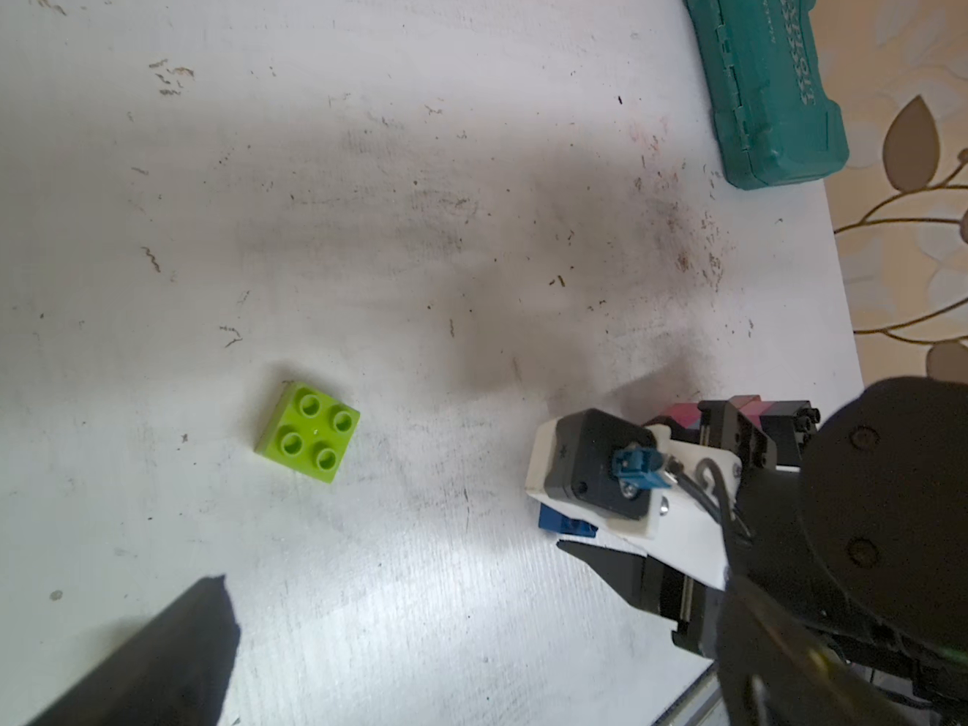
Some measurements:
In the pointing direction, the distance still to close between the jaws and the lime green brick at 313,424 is 10.7 cm.
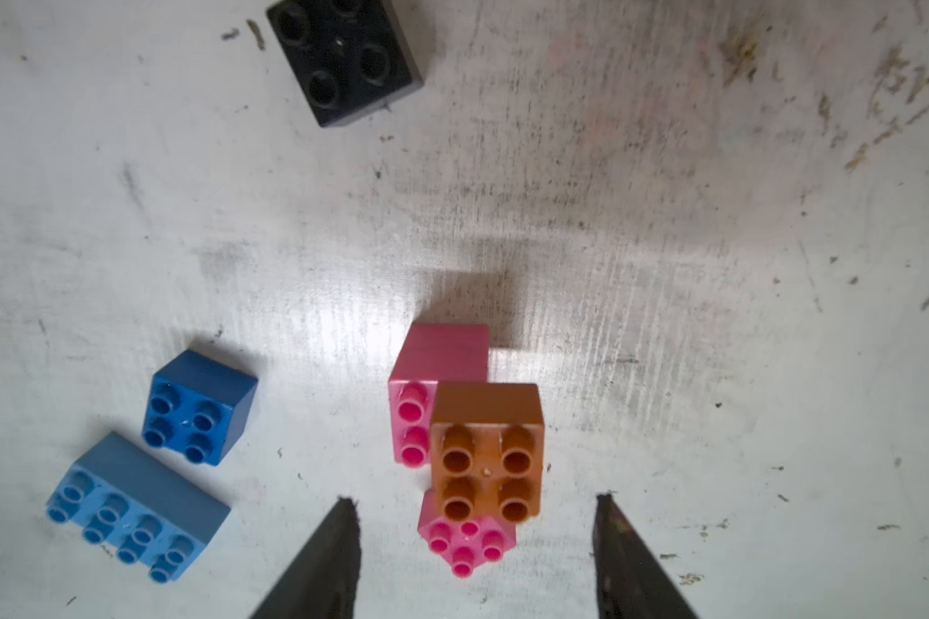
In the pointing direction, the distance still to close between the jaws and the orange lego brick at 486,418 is 2.5 cm.
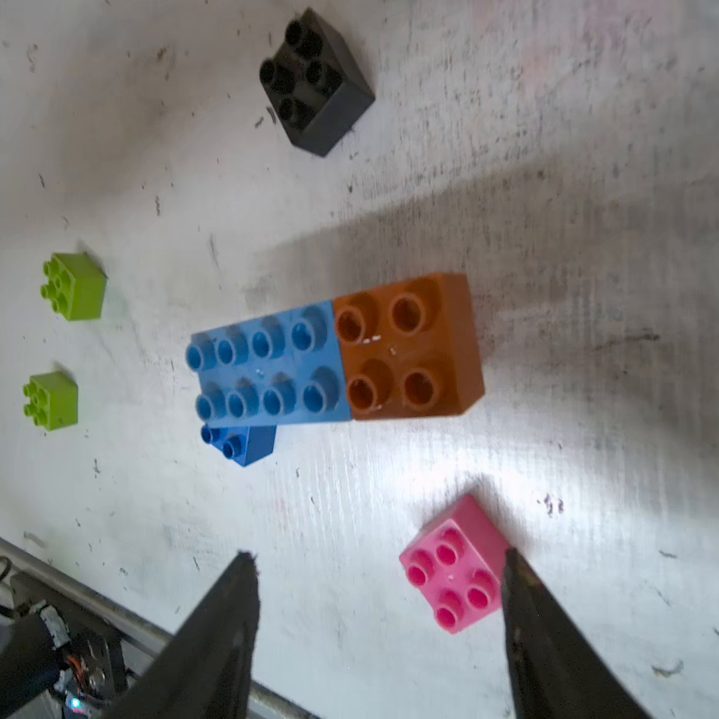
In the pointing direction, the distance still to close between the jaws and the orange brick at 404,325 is 2.5 cm.
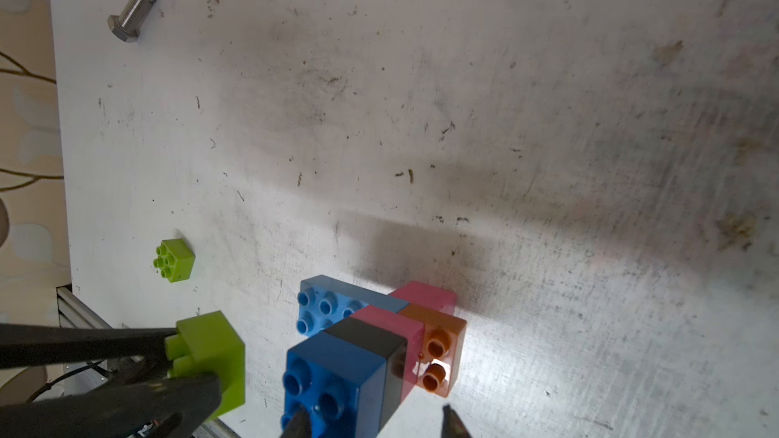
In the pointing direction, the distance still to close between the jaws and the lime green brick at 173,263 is 20.9 cm.
